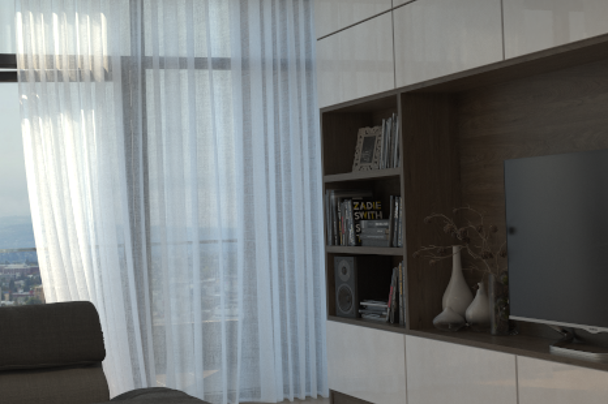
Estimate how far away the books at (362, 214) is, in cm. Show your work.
Opposite edges: (365, 197), (365, 245)
Actual span ≈ 25.9 cm
Span in the image = 245 - 197 = 48 px
Focal length ≈ 1160 px
Depth = focal length * actual span / span in the image = 1160 * 25.9 / 48 = 625.9 cm
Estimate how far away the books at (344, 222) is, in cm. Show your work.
Opposite edges: (348, 190), (348, 246)
Actual span ≈ 31.4 cm
Span in the image = 246 - 190 = 56 px
Depth = focal length * actual span / span in the image = 1160 * 31.4 / 56 = 650.4 cm
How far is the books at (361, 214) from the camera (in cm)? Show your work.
Opposite edges: (361, 197), (361, 244)
Actual span ≈ 25.9 cm
Span in the image = 244 - 197 = 47 px
Depth = focal length * actual span / span in the image = 1160 * 25.9 / 47 = 639.2 cm
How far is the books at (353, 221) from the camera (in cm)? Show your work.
Opposite edges: (360, 197), (347, 246)
Actual span ≈ 28.0 cm
Span in the image = sqrt((360 - 347)^2 + (246 - 197)^2) = 51 px
Depth = focal length * actual span / span in the image = 1160 * 28.0 / 51 = 636.9 cm
